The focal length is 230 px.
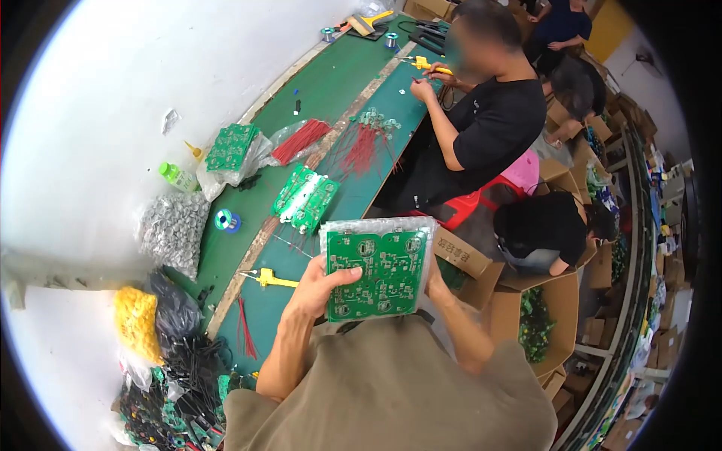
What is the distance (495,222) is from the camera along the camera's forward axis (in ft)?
3.647

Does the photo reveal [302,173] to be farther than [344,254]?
Yes

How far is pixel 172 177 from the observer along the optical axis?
54.3cm

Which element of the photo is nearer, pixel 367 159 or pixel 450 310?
pixel 450 310

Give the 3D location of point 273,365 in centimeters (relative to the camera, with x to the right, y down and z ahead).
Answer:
(-12.2, 22.2, 31.7)

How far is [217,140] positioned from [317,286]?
65.6 cm

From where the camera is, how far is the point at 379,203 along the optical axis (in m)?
0.892

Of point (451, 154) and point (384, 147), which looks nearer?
point (451, 154)

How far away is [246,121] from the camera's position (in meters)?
0.735

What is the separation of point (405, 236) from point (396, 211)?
0.581 meters

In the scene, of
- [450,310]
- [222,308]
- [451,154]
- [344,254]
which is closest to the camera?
[344,254]

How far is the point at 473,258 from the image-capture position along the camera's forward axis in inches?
45.80

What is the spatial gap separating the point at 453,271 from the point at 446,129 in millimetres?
989

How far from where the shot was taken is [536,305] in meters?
1.055

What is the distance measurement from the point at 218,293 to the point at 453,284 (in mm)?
1312

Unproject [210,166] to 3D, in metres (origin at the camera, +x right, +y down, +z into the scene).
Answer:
(-0.432, -0.202, 0.614)

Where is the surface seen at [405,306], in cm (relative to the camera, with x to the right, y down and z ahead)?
(9.5, 12.7, 36.0)

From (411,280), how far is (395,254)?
0.192 ft

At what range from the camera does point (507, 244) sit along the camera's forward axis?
1.046m

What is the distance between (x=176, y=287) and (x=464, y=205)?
120.2 cm

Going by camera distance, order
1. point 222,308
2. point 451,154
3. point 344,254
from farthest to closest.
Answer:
point 222,308, point 451,154, point 344,254

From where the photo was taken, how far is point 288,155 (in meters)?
0.695

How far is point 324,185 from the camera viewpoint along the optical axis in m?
0.641
